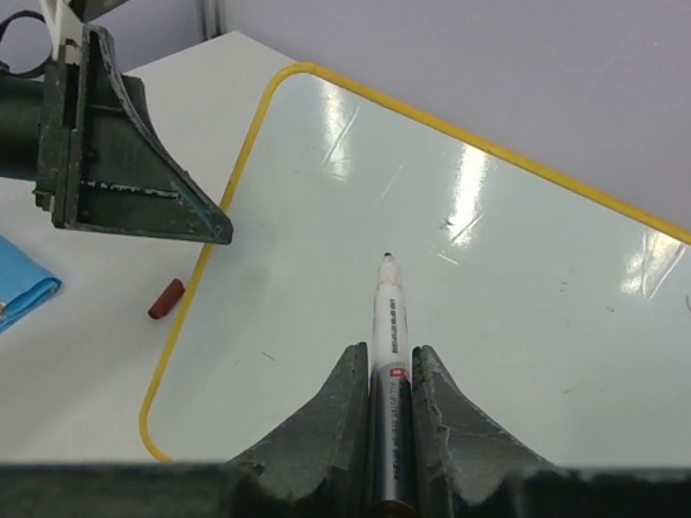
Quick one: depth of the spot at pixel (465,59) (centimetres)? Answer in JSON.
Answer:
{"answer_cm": 71.7}
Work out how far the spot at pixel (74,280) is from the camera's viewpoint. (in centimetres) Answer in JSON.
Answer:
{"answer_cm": 55.3}
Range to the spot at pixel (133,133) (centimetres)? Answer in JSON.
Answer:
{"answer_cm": 31.7}
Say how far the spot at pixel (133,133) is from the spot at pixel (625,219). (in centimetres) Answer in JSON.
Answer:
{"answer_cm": 25.4}
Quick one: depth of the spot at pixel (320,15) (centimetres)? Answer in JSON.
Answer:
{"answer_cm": 82.2}
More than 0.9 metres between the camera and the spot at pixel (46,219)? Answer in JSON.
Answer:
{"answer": false}
